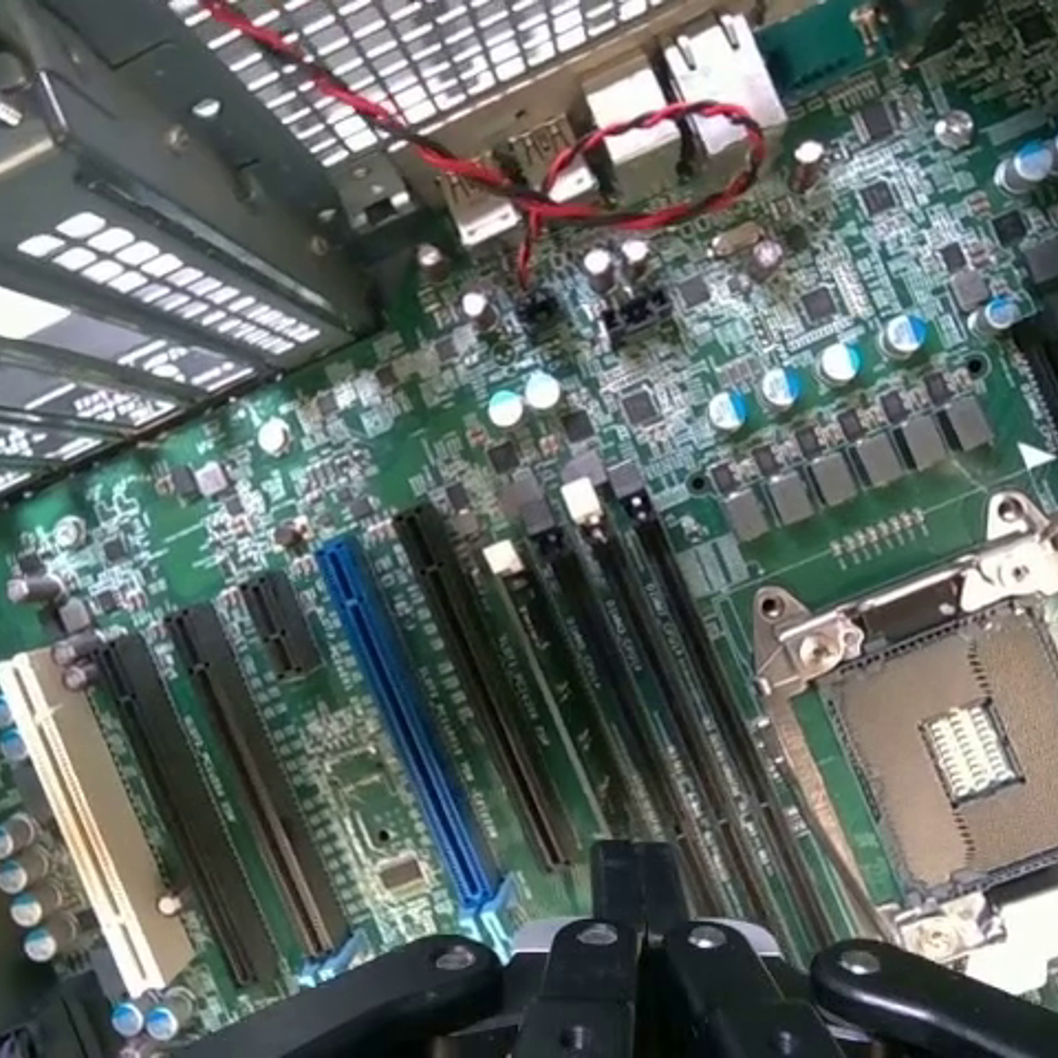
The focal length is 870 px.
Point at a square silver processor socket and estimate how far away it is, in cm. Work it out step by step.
Location: (973, 761)
Endpoints: (906, 578), (1053, 949)
Span in pixels = √((1053 - 906)² + (949 - 578)²) = 399 px
Actual span ≈ 8.7 cm
Depth = focal length · actual span / span in pixels = 870 · 8.7 / 399 = 19.0 cm
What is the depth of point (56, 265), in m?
0.12
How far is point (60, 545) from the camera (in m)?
0.22
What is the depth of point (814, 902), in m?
0.20
